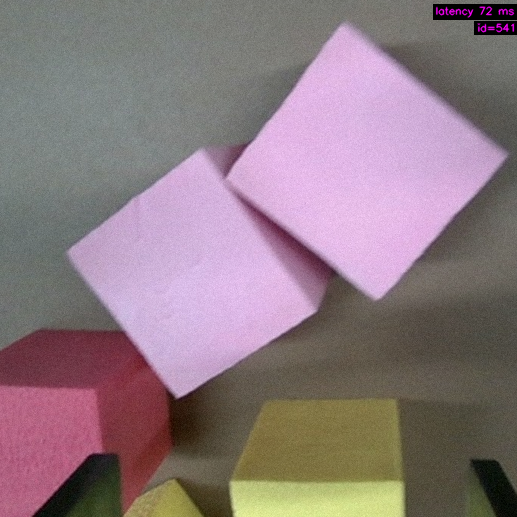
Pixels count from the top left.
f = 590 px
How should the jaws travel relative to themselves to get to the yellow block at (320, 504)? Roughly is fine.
right: 0.01 meters / down: 0.02 meters / forward: 0.04 meters
